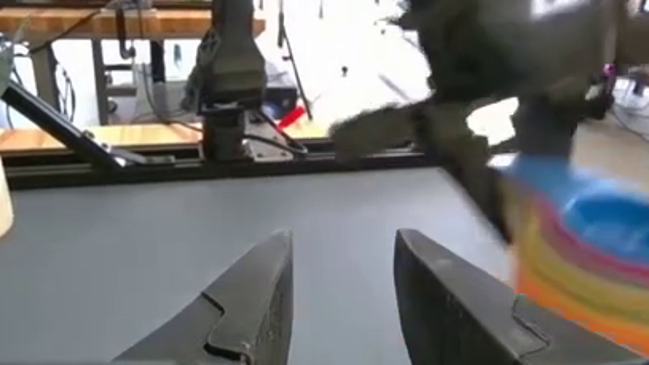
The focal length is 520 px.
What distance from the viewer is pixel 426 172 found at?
0.70 metres

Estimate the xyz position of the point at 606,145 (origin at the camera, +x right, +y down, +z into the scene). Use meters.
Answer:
(1.702, -0.223, 3.148)

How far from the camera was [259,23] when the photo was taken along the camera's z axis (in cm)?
60.3

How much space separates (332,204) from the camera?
23.98 inches

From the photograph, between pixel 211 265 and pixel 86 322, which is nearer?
pixel 86 322

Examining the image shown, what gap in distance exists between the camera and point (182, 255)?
50.2cm

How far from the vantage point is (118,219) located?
55.3cm

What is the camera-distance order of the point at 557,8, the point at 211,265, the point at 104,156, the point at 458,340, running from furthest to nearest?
the point at 104,156 > the point at 211,265 > the point at 557,8 > the point at 458,340

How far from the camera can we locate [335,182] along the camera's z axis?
0.66 m

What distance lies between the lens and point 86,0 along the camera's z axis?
1.72m

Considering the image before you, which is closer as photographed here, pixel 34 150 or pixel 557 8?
pixel 557 8

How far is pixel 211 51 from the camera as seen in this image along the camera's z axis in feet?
1.88

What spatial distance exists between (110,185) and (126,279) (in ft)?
0.63

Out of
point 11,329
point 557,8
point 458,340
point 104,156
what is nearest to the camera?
point 458,340

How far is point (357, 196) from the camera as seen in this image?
63.3 cm

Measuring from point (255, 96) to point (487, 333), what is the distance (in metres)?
0.58

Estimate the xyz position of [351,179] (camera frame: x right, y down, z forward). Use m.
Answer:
(0.035, -0.005, 0.671)

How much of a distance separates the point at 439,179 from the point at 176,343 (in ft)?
2.12

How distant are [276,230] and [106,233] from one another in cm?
17.6

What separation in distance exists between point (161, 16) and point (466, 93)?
1.62 m

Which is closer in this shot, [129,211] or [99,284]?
[99,284]

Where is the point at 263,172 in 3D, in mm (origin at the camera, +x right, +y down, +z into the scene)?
(-78, -13, 664)

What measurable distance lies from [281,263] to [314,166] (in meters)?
0.60
